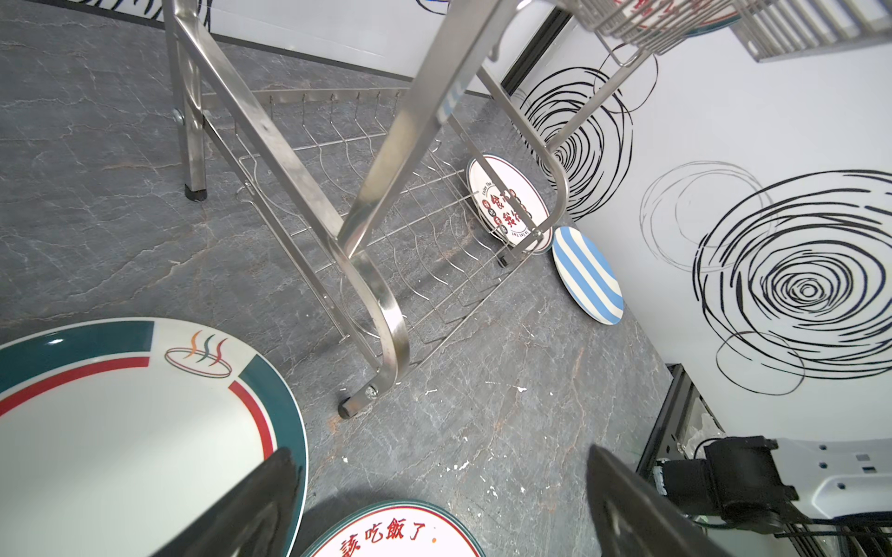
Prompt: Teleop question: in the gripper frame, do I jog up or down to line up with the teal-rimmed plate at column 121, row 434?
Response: down

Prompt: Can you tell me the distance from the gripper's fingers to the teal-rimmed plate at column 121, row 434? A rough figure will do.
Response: 22 centimeters

